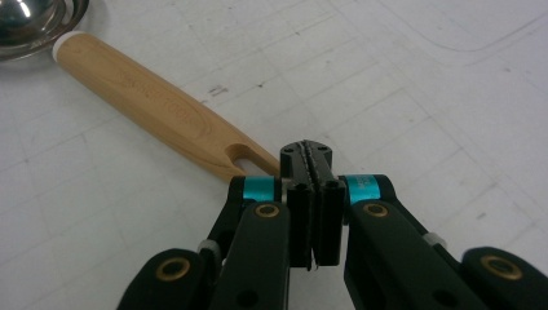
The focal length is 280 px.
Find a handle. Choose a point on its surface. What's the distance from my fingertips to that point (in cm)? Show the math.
Where the fingertips would meet: pixel (295, 171), depth ≈ 11.2 cm
Handle: pixel (149, 102), depth ≈ 11.3 cm
Ahead = object depth - fingertip depth = 11.3 - 11.2 = 0.1 cm
Right of the fingertips ≈ -5.9 cm
Down from the fingertips ≈ -2.8 cm
Total distance = sqrt(ahead^2 + right^2 + down^2) = sqrt(0.1^2 + (-5.9)^2 + (-2.8)^2) = 6.5 cm
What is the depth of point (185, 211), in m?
0.11
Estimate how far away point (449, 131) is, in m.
0.13
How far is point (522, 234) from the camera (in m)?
0.11
